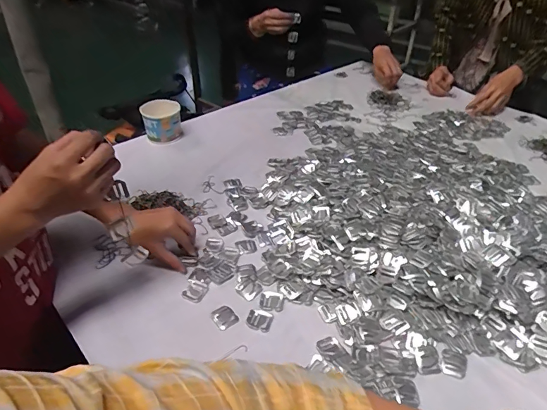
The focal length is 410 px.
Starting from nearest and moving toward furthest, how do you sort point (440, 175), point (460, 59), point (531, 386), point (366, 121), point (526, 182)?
1. point (531, 386)
2. point (440, 175)
3. point (526, 182)
4. point (366, 121)
5. point (460, 59)

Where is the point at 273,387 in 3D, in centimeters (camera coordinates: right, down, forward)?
(0.0, 13.8, 30.7)

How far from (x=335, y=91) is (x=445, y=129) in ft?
1.101

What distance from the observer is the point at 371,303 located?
1.907 feet

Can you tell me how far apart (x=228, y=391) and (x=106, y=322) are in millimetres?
358

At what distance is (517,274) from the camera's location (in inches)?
23.34

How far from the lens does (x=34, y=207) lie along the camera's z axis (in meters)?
0.424

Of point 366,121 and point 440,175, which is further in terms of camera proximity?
point 366,121

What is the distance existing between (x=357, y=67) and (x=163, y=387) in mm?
1341

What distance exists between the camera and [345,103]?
113.8 centimetres

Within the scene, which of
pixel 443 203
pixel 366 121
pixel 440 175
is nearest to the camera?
pixel 443 203

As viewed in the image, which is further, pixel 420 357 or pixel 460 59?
pixel 460 59

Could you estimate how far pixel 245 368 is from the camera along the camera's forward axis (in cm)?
30.8

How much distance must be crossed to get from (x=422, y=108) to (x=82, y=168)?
967 mm

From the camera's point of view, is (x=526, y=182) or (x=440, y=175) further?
(x=526, y=182)

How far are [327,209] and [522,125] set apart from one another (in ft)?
2.229

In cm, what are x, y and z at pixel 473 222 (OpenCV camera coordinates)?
(31.7, 2.9, 64.8)

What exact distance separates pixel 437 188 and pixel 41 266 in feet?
2.112

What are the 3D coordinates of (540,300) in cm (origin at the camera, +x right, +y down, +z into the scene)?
(37.6, 13.5, 57.5)

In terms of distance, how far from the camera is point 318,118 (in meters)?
1.076

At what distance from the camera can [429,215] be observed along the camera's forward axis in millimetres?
663

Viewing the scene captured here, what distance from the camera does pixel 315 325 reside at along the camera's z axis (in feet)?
1.887

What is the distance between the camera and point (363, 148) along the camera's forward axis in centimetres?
93.6
